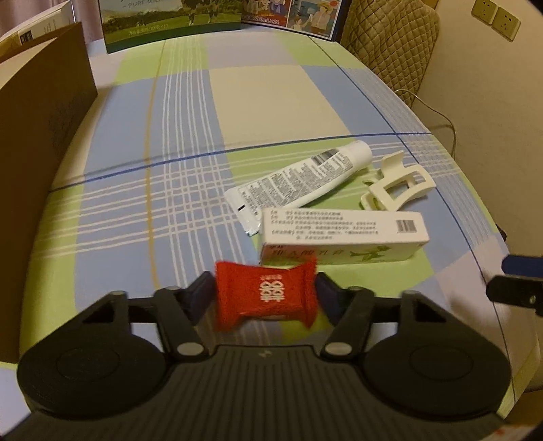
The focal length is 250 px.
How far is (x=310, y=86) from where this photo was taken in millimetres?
305

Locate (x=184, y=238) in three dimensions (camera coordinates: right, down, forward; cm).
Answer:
(-5.8, 1.7, 17.5)

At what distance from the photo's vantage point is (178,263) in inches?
6.48

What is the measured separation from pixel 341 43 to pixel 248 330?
650mm

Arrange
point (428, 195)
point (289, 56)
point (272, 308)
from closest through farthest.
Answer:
1. point (272, 308)
2. point (428, 195)
3. point (289, 56)

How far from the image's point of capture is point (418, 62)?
602 mm

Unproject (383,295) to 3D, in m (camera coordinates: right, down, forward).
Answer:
(0.088, 0.061, 0.167)

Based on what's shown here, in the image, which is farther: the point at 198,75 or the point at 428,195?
the point at 198,75

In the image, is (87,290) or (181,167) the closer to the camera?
(87,290)

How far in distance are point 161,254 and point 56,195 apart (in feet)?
0.429

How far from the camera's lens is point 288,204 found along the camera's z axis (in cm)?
18.9

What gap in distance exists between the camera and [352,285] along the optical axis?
170mm

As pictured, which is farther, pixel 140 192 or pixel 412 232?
pixel 140 192

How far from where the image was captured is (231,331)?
14.4 centimetres

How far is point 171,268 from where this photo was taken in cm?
16.2

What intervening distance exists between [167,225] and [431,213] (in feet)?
0.802

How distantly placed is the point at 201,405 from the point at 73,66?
31.6 cm

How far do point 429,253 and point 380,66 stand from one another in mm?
648

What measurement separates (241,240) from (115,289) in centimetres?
9.8

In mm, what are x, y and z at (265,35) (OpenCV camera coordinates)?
(0, -341, 394)

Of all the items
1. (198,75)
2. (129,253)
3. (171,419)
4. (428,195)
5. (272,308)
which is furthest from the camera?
(198,75)

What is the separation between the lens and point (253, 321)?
0.491ft

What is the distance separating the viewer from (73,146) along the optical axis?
208 millimetres
